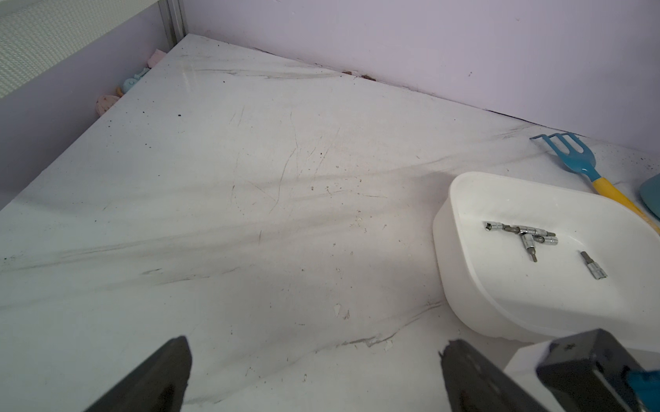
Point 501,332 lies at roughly 23.9cm from the camera.
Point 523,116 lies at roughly 52.1cm from the camera.
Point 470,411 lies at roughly 8.6cm from the camera.
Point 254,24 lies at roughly 48.0cm from the camera.
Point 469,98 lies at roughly 51.1cm from the camera.
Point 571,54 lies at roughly 43.5cm from the camera.
